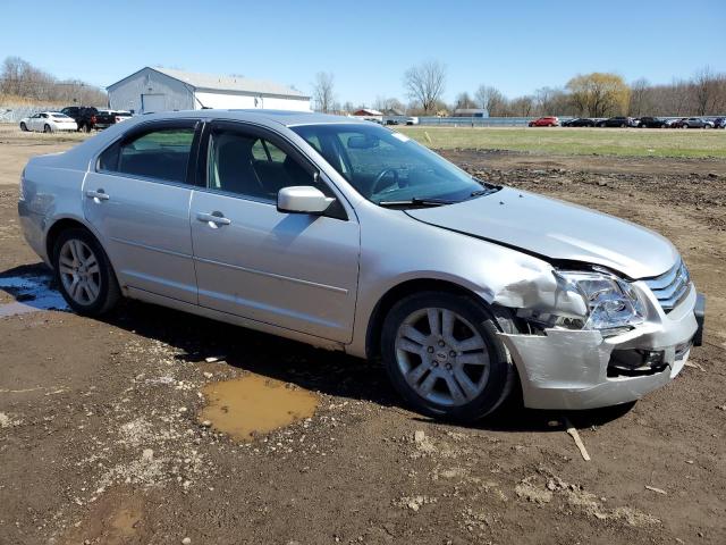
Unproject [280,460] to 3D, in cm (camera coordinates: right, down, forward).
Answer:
(-42, 95, 324)

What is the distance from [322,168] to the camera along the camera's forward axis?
4047mm

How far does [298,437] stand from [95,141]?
3236mm

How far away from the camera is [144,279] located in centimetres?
484

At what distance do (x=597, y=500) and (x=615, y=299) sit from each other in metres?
1.01

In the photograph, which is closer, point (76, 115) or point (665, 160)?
point (665, 160)

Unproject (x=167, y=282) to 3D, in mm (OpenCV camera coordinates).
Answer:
(-1431, 71, 4695)

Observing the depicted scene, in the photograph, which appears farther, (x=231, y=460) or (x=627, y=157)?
(x=627, y=157)

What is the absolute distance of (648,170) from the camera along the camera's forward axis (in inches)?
724

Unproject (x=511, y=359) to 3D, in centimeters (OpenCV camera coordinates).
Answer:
(77, 45, 334)

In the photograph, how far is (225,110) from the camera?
473 cm

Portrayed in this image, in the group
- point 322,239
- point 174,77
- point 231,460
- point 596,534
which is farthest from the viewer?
point 174,77

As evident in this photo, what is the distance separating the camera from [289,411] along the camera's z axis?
379 centimetres

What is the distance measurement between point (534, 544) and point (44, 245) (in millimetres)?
4644

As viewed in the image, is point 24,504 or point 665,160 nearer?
point 24,504

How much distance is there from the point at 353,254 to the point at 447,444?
3.88 ft

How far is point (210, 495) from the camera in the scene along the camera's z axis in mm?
2941

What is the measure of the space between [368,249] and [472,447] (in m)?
1.23

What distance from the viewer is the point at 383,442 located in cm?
341

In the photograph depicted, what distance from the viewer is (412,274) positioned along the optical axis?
3539mm

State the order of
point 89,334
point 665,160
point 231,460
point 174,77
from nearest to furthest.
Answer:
point 231,460 → point 89,334 → point 665,160 → point 174,77

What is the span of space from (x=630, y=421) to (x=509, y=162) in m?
18.8

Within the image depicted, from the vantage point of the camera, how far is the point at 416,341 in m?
3.65
